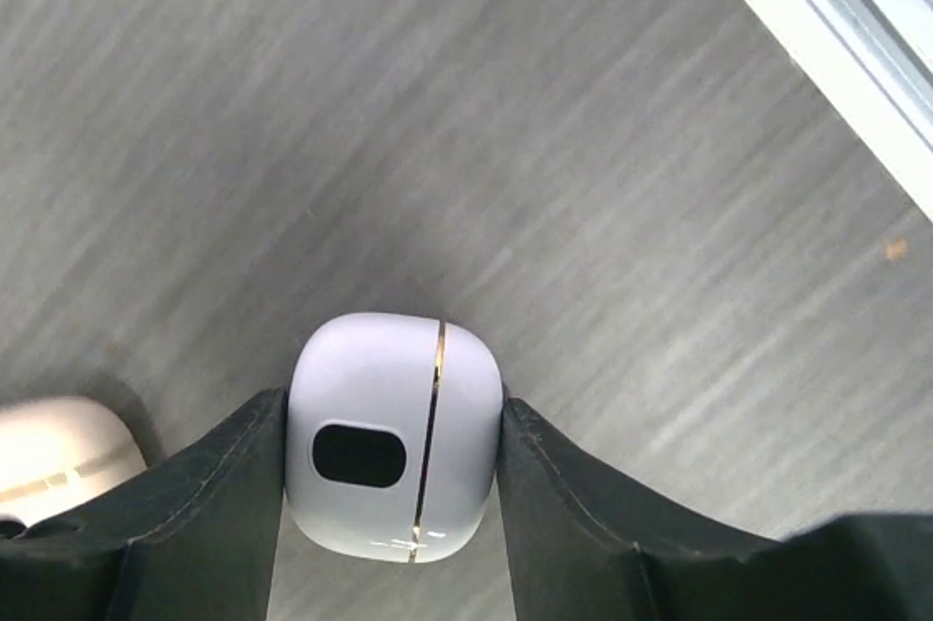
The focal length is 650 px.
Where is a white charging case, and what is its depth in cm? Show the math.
Pixel: (394, 395)
Endpoints: (377, 558), (405, 316)
Apparent size = sqrt((405 - 377)^2 + (558 - 316)^2) = 244 px
Real size ≈ 4.9 cm
Depth = focal length * real size / apparent size = 650 * 4.9 / 244 = 13.1 cm
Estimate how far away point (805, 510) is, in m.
0.154
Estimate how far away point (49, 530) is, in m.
0.073
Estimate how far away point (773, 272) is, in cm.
14.3
